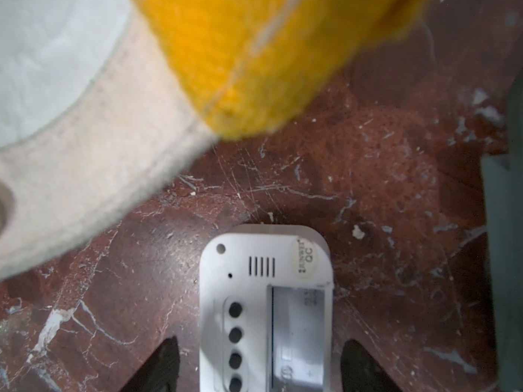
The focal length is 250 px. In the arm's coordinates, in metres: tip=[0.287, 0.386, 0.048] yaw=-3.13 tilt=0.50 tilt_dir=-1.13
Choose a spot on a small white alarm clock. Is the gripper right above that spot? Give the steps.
Small white alarm clock: at (264, 329)
Spot straight below the gripper: (262, 340)
Gap right in the image ≈ 0.001 m
Gap up in the image ≈ 0.004 m
Image right, in the arm's axes = (cos(yaw), sin(yaw)) = (cos(-3.13), sin(-3.13)) = (-1.000, -0.012)
Image up, in the arm's axes = (-sin(yaw), cos(yaw)) = (0.012, -1.000)
Move = gap right × image right + gap up × image up = 0.001 × (-1.000, -0.012) + 0.004 × (0.012, -1.000) = (-0.001, -0.004) m
Goal = tip + move = (0.287, 0.386) + (-0.001, -0.004) = (0.286, 0.382) m
Length of the move = √((-0.001)² + (-0.004)²) = 0.004 m
Lined up (within 0.02 m)? 0.004 < 0.02, so yes
